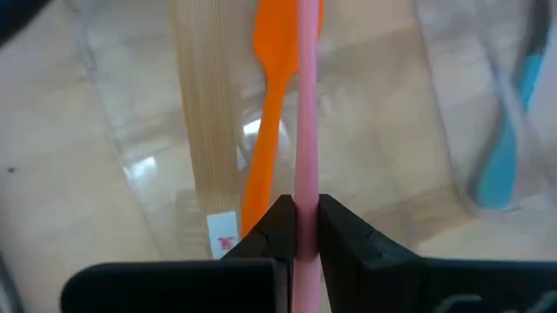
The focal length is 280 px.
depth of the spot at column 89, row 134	15.6 cm
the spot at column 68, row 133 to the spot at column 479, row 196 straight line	24.7 cm
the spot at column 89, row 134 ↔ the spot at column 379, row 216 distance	17.5 cm
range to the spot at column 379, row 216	17.0 cm
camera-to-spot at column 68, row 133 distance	15.5 cm
